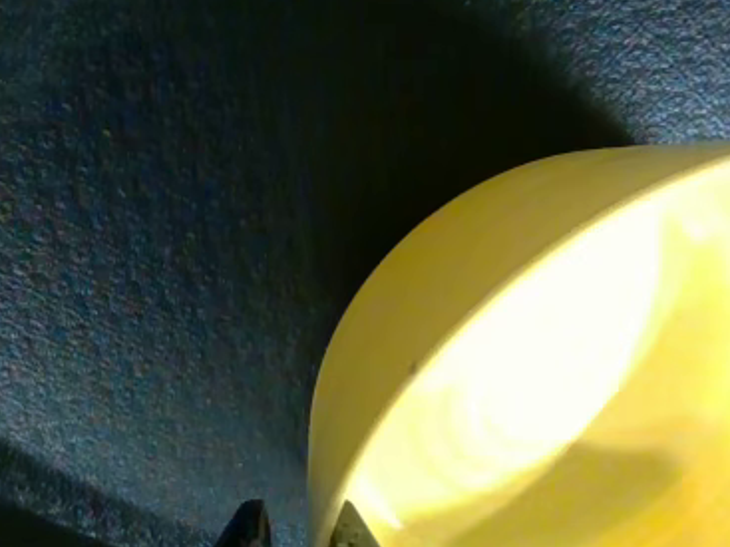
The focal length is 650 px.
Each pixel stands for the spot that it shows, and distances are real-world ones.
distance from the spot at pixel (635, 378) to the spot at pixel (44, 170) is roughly 12.2cm
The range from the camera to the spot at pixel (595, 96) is 11.9cm.
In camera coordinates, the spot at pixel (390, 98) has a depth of 10.8cm.
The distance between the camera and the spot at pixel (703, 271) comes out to 13.2cm.
